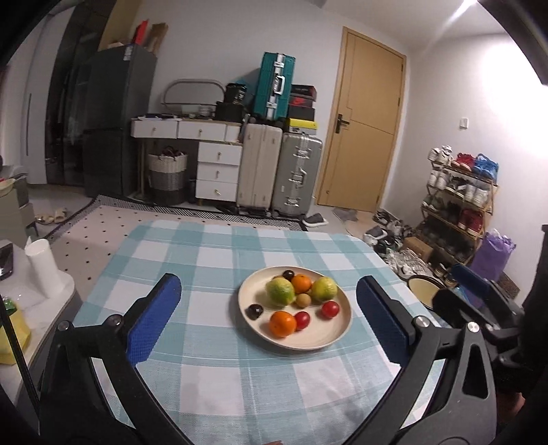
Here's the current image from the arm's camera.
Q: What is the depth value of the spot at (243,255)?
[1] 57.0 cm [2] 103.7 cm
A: [1]
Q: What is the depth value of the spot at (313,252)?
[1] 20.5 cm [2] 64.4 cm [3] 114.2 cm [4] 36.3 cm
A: [2]
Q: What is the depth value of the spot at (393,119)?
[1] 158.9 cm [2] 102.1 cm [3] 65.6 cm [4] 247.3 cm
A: [4]
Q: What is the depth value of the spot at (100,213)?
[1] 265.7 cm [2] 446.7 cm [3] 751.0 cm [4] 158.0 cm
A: [4]
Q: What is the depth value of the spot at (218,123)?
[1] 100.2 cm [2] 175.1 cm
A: [2]
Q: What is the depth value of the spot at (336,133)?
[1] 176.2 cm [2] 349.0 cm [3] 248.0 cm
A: [3]
